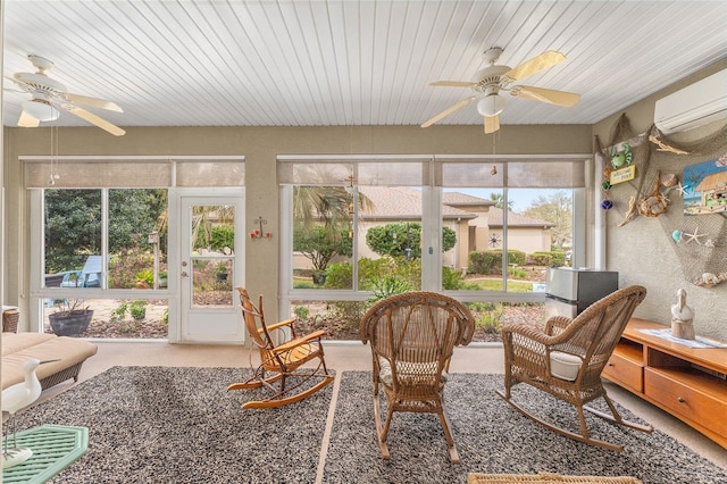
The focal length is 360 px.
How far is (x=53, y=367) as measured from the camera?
295 cm

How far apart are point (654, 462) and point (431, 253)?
256 cm

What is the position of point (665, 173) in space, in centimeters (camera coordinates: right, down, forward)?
(273, -62, 328)

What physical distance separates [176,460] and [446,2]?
3248 mm

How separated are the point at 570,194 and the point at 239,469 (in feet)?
13.9

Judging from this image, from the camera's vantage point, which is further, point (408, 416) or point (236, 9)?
point (408, 416)

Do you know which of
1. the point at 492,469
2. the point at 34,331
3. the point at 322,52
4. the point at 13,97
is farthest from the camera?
the point at 34,331

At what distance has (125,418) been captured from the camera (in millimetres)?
2682

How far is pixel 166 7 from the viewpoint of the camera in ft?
7.29

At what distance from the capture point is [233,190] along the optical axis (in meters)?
4.37

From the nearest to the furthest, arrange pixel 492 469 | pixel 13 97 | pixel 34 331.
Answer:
pixel 492 469
pixel 13 97
pixel 34 331

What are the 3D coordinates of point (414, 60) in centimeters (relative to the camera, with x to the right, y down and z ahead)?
(39, -138, 277)

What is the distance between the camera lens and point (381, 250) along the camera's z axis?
434 cm

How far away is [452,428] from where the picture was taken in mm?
2564

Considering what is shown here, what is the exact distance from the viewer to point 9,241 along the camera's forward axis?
4266mm

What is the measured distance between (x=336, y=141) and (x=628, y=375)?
356cm

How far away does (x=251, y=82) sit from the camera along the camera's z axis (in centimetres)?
313

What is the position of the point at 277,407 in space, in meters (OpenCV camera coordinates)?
(-0.67, 1.29, 2.83)

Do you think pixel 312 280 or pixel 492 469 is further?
pixel 312 280

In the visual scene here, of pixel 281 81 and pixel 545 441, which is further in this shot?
pixel 281 81

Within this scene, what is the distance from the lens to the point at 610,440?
243 cm

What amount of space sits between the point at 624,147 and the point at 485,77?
2.11m

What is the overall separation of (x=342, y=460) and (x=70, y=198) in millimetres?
4432
